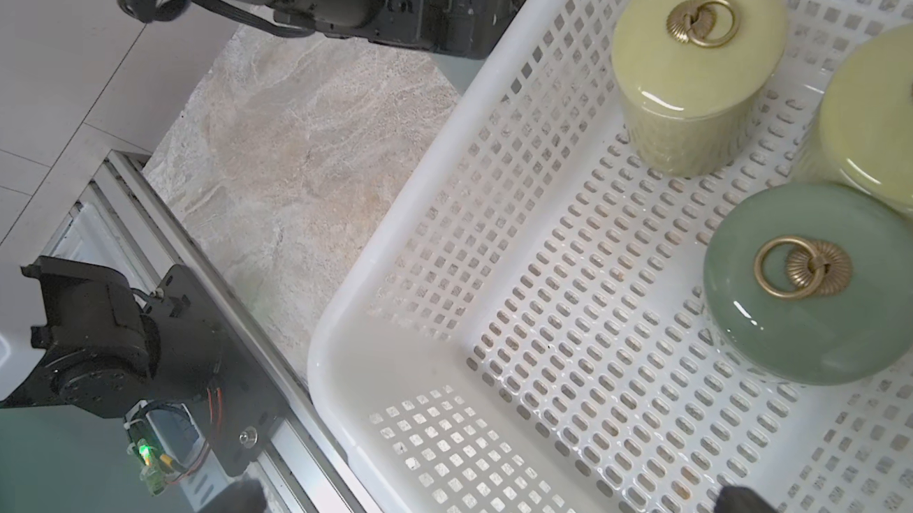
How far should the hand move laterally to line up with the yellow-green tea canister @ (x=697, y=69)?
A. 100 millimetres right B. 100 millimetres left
A

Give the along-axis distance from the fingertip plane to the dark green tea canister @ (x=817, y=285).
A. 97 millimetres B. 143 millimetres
A

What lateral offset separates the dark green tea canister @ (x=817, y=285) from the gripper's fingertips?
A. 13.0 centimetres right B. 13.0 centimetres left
A

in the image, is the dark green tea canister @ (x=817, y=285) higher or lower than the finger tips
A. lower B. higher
B

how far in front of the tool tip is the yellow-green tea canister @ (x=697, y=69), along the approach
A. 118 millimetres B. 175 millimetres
B

